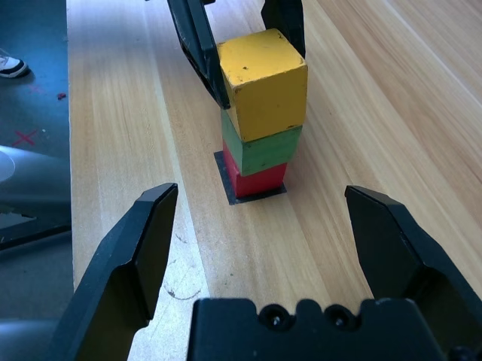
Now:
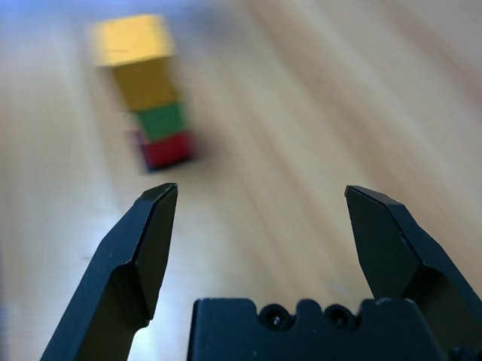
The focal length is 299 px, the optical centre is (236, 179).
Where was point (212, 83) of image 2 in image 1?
hidden
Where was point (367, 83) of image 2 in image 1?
[480, 120]
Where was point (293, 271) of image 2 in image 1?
hidden
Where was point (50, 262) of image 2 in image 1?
hidden
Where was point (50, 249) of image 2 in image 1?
hidden
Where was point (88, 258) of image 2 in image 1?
[165, 294]
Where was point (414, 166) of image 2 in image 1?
out of view
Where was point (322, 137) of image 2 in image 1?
[428, 181]
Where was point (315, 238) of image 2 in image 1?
hidden
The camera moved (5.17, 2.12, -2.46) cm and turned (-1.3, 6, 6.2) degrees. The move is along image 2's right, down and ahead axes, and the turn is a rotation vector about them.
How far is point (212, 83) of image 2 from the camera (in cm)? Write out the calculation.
Match in image 1: hidden, so can't triangulate
Estimated depth ≈ 32.2 cm
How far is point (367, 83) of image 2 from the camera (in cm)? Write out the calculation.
Match in image 1: (480, 120)
Lens distortion: small
Without the rotation = (480, 120) rotated by (1.3, -6, -6.2) degrees = (426, 95)
Parallax in x = 426 − 367 = 59 px
Pixels from centre = 426 − 236 = 190 px
Depth = (focal length × move right − pixels from centre × move ahead) / parallax = (299 × 5.17 − 190 × (-2.46)) / 59 = (1545.83 − (-467.4)) / 59 = 2013.23 / 59 = 34.1 cm
